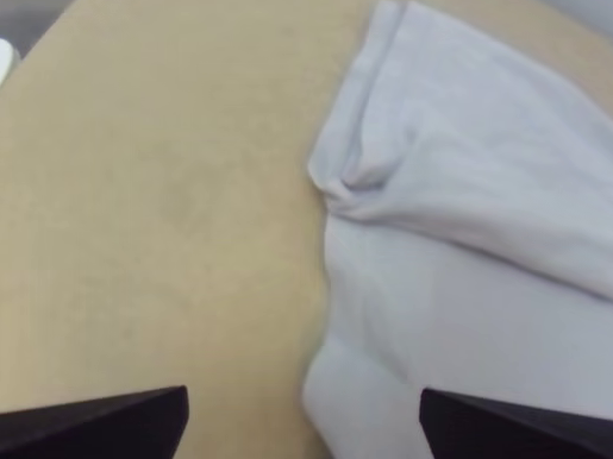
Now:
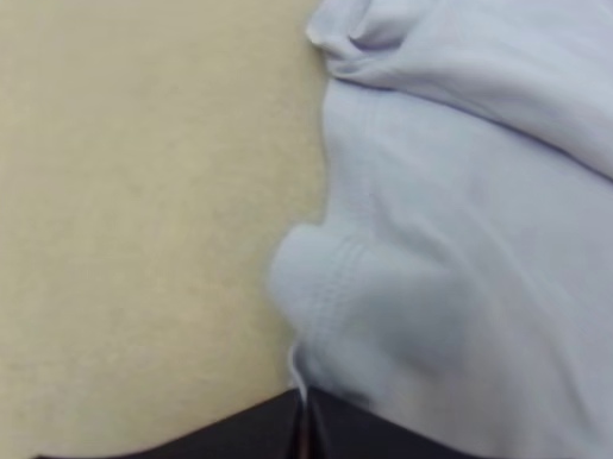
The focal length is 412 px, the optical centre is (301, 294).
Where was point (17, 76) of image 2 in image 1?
[44, 180]
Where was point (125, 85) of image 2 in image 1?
[155, 207]
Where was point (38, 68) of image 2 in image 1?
[66, 176]
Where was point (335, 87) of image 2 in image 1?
[332, 221]
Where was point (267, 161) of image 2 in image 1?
[281, 283]
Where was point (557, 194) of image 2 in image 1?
[498, 295]
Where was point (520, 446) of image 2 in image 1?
out of view
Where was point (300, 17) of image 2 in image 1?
[300, 149]
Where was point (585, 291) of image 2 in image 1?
[520, 366]
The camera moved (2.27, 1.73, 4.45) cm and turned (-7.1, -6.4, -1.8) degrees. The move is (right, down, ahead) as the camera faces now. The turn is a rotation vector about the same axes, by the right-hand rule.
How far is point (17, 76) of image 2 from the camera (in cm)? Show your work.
In image 1: (44, 180)
Lens distortion: too large to triangulate
Depth by eye ≈ 13.9 cm
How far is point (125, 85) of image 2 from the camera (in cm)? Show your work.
In image 1: (155, 207)
Lens distortion: too large to triangulate
Depth by eye ≈ 13.5 cm
